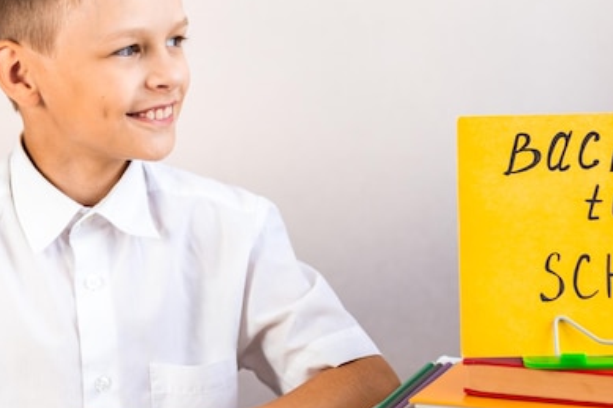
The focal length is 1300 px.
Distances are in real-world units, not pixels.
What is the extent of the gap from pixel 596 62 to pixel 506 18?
0.43 ft

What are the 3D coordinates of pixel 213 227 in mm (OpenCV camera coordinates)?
(-102, 26, 1419)

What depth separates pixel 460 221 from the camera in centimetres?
106

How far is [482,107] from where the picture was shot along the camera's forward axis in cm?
170

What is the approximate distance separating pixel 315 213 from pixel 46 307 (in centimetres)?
46

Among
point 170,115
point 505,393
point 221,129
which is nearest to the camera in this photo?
point 505,393

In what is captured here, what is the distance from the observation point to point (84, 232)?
1.35 metres

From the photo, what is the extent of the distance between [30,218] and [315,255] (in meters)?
0.47

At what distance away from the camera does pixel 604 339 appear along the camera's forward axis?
1.03 meters

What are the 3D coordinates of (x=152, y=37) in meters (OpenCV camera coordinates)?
(-0.15, -0.16, 1.27)

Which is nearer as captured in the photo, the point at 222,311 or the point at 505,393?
the point at 505,393

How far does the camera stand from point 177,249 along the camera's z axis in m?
1.41

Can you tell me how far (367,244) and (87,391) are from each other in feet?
1.62

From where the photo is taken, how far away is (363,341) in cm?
134

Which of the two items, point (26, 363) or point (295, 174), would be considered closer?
point (26, 363)

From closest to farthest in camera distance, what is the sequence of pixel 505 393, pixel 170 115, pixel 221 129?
pixel 505 393, pixel 170 115, pixel 221 129

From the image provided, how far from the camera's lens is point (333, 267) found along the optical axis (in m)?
1.71

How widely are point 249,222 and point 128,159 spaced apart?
15 cm

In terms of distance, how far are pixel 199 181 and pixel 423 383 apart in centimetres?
39

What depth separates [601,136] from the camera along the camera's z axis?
105cm

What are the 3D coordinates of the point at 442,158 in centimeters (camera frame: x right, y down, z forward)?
(18, -6, 171)

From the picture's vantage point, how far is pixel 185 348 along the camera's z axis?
1413 millimetres

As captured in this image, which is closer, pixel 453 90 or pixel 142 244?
pixel 142 244
